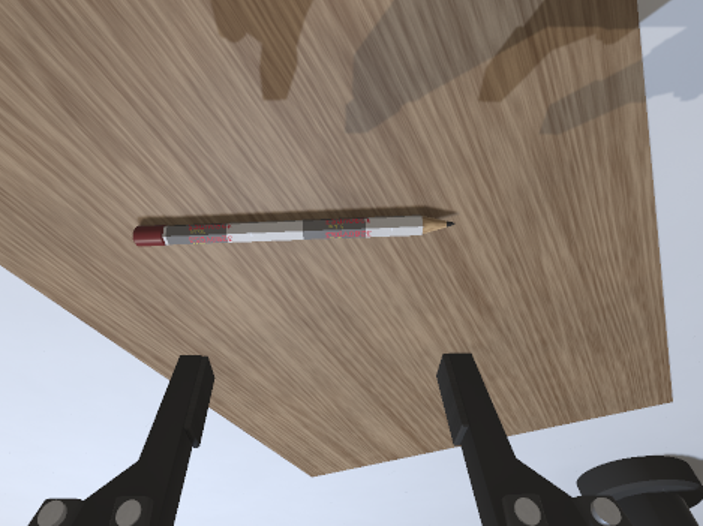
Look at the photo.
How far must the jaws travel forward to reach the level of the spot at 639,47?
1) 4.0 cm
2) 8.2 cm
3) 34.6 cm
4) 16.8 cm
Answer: 2
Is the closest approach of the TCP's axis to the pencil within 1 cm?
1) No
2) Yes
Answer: 1
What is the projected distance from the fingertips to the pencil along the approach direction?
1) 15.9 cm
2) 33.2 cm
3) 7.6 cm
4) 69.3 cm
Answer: 3
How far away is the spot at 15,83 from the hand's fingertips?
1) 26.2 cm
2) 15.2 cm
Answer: 2
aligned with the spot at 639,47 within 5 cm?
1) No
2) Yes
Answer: 1
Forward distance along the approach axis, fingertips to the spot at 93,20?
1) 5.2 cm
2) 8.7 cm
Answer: 2
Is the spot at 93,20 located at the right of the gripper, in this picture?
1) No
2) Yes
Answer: 1
